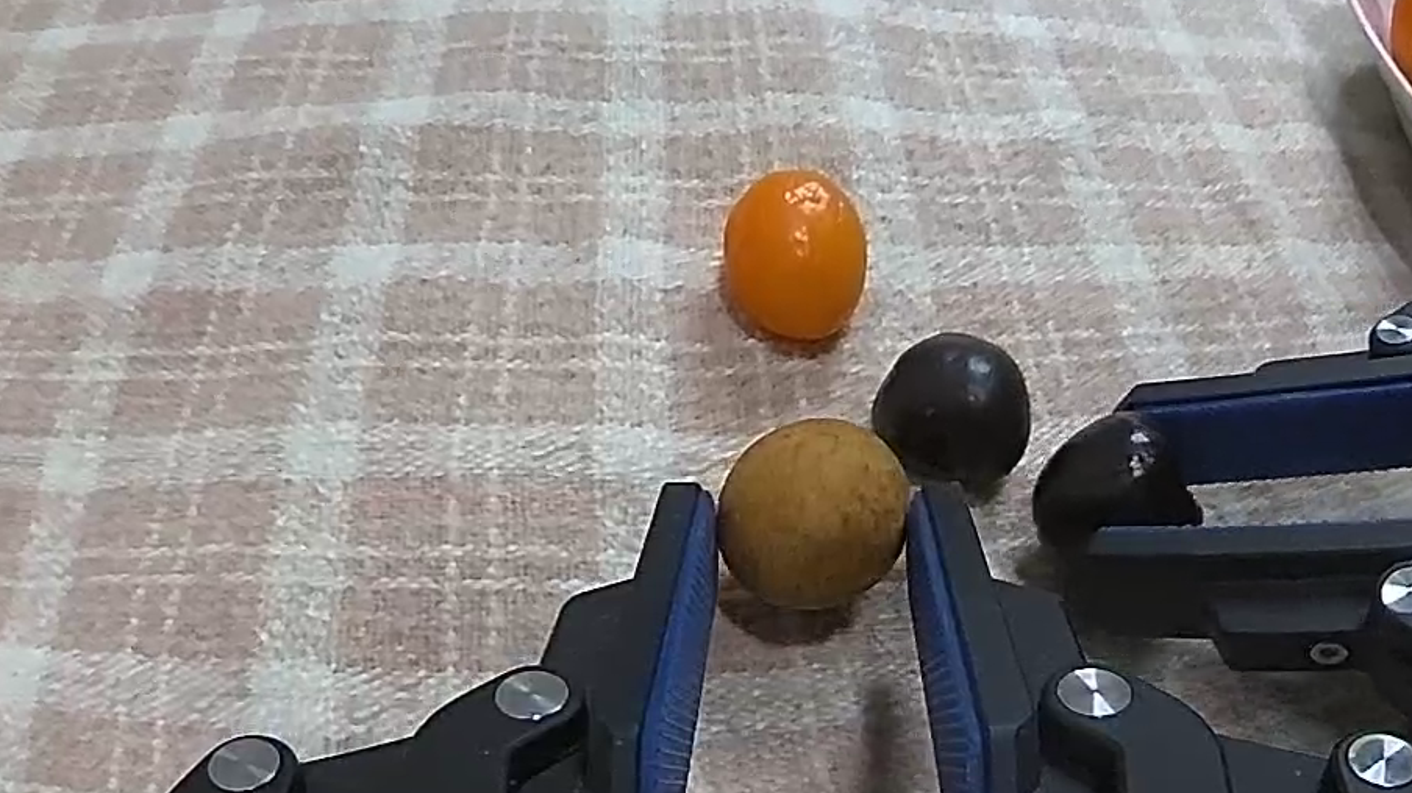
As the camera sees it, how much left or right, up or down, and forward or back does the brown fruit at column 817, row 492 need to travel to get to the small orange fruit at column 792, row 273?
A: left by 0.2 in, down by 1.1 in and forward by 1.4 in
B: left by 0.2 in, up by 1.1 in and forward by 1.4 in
B
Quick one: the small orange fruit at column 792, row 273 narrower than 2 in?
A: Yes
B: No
A
